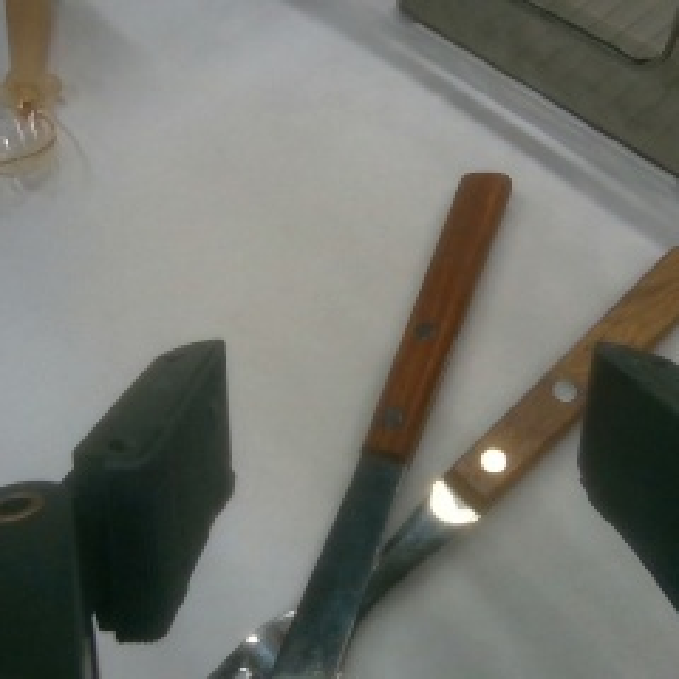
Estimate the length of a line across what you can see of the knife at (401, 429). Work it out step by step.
Actual size ≈ 1.2 cm
Endpoints: (373, 419), (418, 435)
Apparent size = √((418 - 373)² + (435 - 419)²) = 48 px
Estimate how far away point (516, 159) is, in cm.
21.0
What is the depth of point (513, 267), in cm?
19.0
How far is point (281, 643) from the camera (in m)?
0.14
